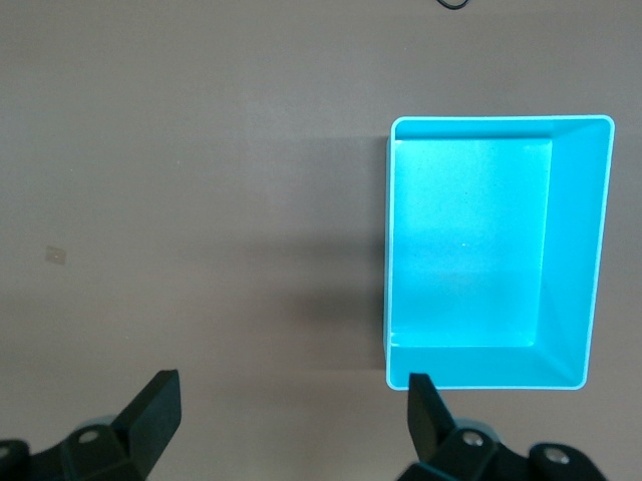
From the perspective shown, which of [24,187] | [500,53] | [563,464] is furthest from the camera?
[24,187]

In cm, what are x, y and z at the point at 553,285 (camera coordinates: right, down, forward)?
(31.2, 5.8, 52.3)

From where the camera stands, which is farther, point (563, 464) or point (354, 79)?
point (354, 79)

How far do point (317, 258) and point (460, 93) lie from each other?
293 mm

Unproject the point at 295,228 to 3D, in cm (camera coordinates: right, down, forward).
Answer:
(-3.9, -1.8, 54.5)

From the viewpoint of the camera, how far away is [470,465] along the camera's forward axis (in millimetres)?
95

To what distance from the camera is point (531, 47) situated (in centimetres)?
50.1

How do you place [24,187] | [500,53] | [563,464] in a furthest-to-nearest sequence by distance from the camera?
[24,187] → [500,53] → [563,464]

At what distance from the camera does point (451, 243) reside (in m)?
0.54

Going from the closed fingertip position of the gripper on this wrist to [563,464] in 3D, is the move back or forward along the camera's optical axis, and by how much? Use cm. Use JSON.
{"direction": "back", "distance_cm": 7.2}

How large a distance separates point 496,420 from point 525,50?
0.53 meters

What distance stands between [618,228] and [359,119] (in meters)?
0.39

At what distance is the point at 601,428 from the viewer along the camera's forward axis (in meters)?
0.58

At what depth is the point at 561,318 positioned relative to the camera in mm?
507

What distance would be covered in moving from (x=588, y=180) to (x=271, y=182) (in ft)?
1.29

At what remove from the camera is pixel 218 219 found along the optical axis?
545 mm

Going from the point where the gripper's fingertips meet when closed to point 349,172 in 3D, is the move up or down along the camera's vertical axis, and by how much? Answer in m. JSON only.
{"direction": "up", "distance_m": 0.154}

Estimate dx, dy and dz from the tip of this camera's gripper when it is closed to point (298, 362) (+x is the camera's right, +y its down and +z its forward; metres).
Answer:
(-0.026, 0.119, 0.412)

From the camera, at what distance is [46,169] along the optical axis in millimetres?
539

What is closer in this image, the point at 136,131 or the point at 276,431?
the point at 136,131

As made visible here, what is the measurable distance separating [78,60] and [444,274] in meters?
0.58

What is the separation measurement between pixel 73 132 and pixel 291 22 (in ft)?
1.09

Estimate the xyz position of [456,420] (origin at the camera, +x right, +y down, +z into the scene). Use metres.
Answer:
(0.200, 0.268, 0.579)

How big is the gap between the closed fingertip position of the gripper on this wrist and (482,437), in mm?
81

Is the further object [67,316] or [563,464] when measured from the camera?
[67,316]

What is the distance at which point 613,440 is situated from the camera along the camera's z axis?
1.922 ft

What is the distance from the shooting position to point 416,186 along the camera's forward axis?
1.749ft
